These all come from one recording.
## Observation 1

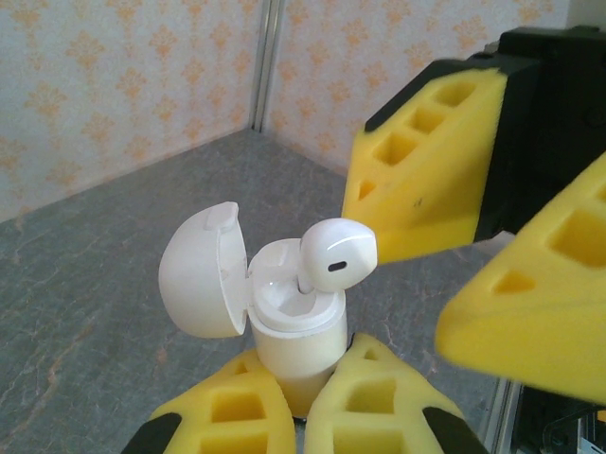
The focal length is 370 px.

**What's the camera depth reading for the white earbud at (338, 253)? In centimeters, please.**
That's 7.2 centimetres.

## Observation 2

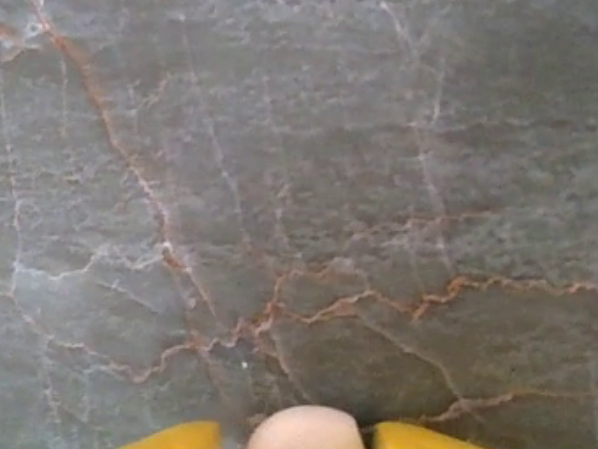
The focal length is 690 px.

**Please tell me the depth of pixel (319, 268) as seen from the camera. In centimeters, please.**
The depth is 9.0 centimetres.

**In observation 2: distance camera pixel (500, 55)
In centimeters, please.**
Around 7.6 centimetres.

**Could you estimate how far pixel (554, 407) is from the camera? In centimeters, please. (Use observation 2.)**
Somewhere near 8.4 centimetres.

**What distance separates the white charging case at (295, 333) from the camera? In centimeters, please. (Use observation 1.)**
7.1 centimetres, roughly.

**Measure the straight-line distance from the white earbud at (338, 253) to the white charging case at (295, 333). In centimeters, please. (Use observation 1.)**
That's roughly 1.7 centimetres.

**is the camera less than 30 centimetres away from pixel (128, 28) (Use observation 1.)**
No.

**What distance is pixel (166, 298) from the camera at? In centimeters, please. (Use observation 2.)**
Depth: 10.0 centimetres.

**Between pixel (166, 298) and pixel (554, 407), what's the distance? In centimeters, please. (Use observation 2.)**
My estimate is 5.4 centimetres.

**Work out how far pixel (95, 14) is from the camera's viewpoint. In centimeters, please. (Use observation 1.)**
Looks like 54.2 centimetres.

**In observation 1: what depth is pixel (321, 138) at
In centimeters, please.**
I'd say 91.2 centimetres.

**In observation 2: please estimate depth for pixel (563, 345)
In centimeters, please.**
8.2 centimetres from the camera.

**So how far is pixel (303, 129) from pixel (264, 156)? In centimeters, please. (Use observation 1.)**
Best guess: 13.9 centimetres.

